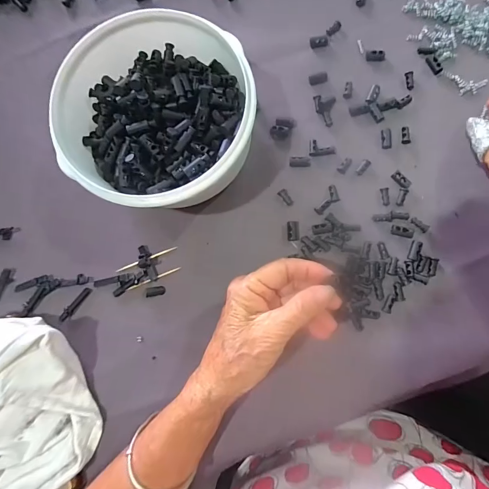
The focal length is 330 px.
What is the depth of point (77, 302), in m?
0.307
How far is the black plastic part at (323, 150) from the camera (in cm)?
32.2
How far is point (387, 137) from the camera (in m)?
0.318
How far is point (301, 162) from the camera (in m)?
0.318
